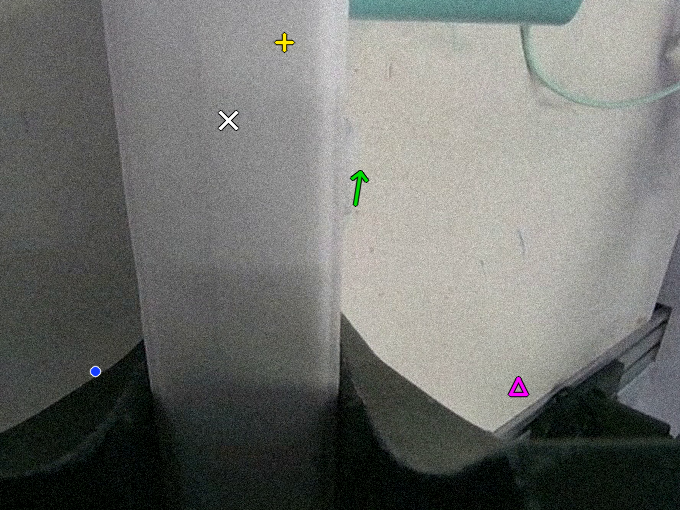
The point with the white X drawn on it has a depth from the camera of 73 mm.
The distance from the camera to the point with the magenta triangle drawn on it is 416 mm.
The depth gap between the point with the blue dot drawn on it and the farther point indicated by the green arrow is 59 mm.
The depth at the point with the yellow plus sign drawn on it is 70 mm.
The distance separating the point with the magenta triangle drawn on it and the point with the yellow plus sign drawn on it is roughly 385 mm.
